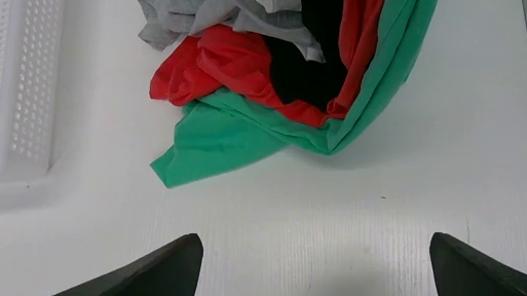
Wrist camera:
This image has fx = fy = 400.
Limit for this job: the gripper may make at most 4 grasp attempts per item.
(1) Horizontally speaking, is the green cloth at <245, 126> right of the tool tip? True or false?
Solution: False
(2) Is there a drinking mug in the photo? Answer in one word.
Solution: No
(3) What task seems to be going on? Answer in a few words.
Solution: Sorting or folding laundry
(4) What is the remaining forward travel for the fingers to reach the green cloth at <245, 126>?
Solution: 23.4 cm
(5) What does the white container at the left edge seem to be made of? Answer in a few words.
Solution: White plastic
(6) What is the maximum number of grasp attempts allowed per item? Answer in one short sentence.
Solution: At most 4 grasp attempts are allowed per item.
